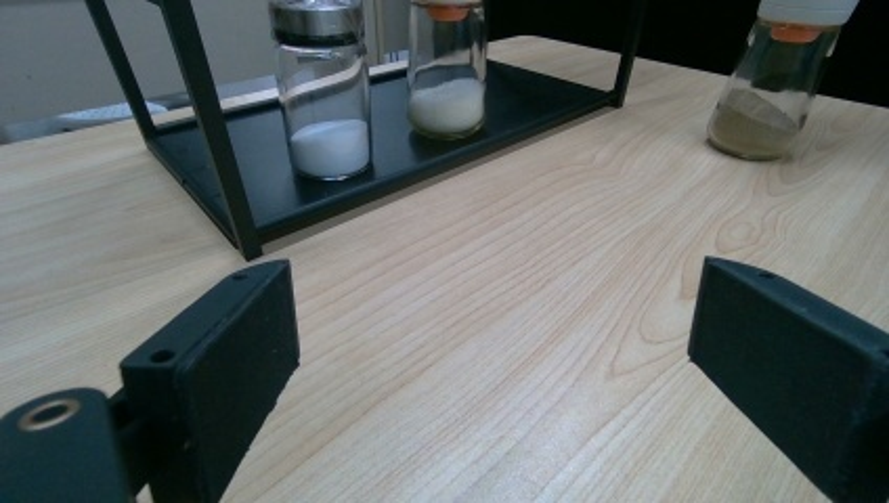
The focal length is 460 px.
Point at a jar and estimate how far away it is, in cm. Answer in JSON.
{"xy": [315, 26], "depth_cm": 26.0}
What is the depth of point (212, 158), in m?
0.220
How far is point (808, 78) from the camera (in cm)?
34.1
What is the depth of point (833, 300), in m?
0.242
